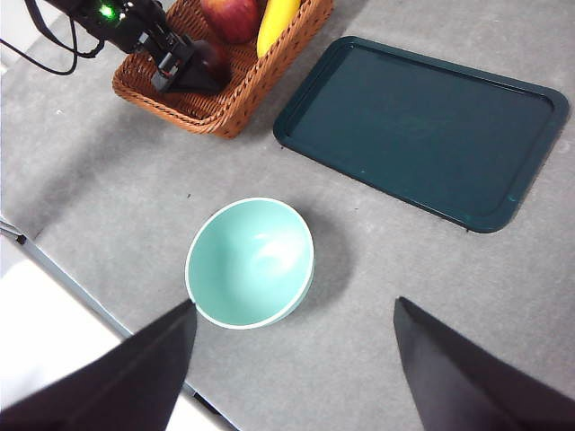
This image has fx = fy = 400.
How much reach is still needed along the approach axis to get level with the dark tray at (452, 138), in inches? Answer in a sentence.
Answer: Along the gripper's pointing direction, the dark tray at (452, 138) lies ahead of the fingertips by 11.7 in.
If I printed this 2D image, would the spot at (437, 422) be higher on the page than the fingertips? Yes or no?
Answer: No.
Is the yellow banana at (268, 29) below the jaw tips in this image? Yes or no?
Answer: No.
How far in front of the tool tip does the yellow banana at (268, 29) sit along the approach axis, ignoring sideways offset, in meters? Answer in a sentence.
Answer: Along the tool axis, the yellow banana at (268, 29) sits beyond the tool tip by 0.415 m.
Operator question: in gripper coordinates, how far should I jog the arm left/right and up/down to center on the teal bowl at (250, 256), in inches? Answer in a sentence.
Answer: The in-plane displacement from the gripper axis to the teal bowl at (250, 256) amounts to 1.8 in to the left and 4.6 in down.
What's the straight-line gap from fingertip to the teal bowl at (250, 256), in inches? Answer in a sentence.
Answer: Measured from the fingertips, the teal bowl at (250, 256) is 11.4 in away.
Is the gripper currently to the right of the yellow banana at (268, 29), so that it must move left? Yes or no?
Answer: Yes
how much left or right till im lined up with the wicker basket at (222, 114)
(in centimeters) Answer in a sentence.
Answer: I need to move sideways to line up with the wicker basket at (222, 114), and the move is 7.6 cm to the left.
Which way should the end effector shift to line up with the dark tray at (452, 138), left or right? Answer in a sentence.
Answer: To center on the dark tray at (452, 138), the arm must translate right.
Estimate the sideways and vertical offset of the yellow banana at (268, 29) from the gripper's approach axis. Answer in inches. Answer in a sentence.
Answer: The in-plane displacement from the gripper axis to the yellow banana at (268, 29) amounts to 1.2 in to the left and 4.0 in up.
